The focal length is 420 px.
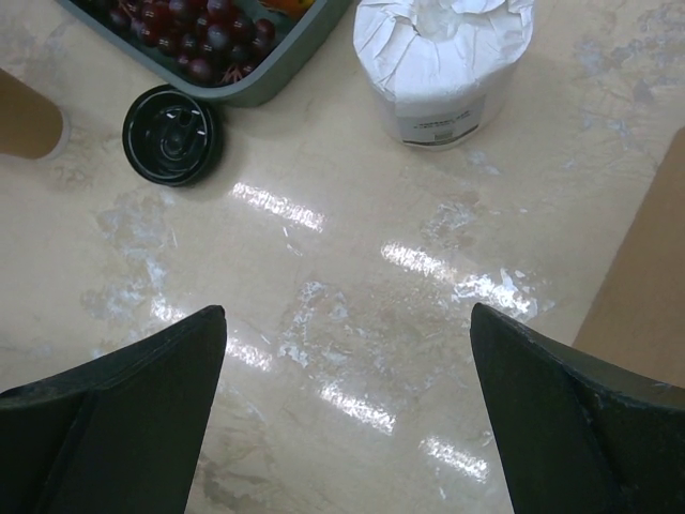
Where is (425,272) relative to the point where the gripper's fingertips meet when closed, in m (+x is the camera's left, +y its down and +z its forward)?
(-0.065, -0.010, 0.210)

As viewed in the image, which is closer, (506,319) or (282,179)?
(506,319)

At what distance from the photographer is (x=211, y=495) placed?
0.38m

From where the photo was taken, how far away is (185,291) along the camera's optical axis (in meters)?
0.40

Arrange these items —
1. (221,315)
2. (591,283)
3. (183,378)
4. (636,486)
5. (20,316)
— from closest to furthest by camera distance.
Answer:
(636,486)
(183,378)
(221,315)
(591,283)
(20,316)

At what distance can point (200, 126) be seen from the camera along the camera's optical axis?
386mm

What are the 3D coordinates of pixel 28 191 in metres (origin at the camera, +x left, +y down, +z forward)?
(0.347, -0.078, 0.448)

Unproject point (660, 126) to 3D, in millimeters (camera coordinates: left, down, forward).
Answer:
(-247, -109, 332)

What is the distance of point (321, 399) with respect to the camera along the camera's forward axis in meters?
0.37

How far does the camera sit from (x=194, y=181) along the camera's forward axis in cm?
40.6

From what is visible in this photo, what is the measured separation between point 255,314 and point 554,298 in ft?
0.84

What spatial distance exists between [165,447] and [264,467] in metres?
0.31

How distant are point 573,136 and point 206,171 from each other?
33.1 cm

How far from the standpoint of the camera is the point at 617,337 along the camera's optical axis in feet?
1.06

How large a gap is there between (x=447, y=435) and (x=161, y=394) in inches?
11.71

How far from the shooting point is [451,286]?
354mm

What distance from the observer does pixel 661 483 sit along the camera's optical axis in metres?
0.06

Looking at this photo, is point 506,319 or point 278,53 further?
point 278,53

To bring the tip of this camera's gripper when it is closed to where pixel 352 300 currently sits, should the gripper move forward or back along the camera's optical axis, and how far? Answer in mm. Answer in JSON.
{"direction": "forward", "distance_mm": 220}

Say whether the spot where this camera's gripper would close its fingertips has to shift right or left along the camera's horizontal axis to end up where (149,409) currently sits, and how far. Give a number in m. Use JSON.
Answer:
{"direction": "left", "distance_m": 0.043}

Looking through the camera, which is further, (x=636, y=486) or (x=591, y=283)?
(x=591, y=283)

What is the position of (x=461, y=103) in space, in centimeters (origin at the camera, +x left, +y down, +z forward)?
(-7.2, -10.4, 27.4)

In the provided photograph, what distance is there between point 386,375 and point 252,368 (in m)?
0.12

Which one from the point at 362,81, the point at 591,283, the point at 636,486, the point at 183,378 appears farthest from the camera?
the point at 362,81

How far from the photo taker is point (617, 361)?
323 mm

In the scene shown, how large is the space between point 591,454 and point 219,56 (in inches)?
15.45

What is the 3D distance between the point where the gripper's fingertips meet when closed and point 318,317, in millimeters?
228
